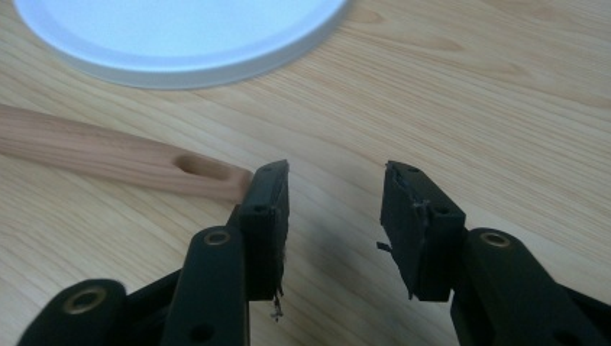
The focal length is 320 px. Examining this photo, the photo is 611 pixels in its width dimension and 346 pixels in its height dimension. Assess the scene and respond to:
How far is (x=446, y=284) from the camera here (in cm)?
7.7

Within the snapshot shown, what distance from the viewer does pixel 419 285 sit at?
77mm

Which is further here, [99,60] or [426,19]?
[426,19]

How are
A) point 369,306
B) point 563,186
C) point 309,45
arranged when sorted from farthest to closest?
1. point 309,45
2. point 563,186
3. point 369,306

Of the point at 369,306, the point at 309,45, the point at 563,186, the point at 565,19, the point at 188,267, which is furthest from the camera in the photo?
the point at 565,19

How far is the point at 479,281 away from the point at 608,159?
0.147 metres

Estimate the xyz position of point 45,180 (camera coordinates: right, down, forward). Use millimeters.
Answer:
(-115, 3, 138)

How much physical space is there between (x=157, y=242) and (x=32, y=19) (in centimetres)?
14.8

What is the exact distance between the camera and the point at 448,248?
73 mm

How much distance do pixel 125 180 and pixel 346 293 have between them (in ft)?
0.320

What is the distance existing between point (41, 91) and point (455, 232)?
0.200 meters

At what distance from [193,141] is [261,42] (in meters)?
0.064

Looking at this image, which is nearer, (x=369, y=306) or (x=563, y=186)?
(x=369, y=306)

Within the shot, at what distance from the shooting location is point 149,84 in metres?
0.161

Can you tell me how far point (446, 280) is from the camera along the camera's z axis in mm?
76

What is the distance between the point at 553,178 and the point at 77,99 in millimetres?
236

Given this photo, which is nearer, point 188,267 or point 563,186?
point 188,267

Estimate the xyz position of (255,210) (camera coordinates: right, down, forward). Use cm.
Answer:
(-1.2, 0.9, 7.4)

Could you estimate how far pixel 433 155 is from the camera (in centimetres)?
15.0

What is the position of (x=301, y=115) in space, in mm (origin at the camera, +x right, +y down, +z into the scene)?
(-2, -29, 158)

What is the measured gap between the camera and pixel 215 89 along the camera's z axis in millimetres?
164

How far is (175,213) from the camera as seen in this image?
0.435ft

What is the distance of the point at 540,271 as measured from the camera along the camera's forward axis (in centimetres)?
6.0
